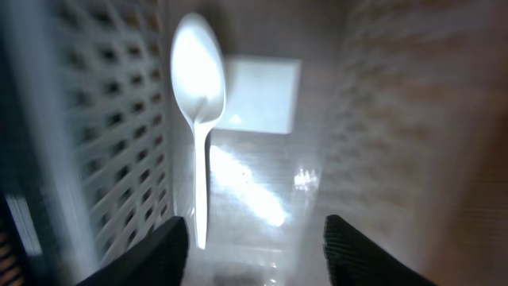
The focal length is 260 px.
* **forward gripper travel left to the white spoon near (196, 56) (cm):** 9
* **fingertip aim correction toward the white spoon near (196, 56) (cm; count left and down as positive):** [3, -5]
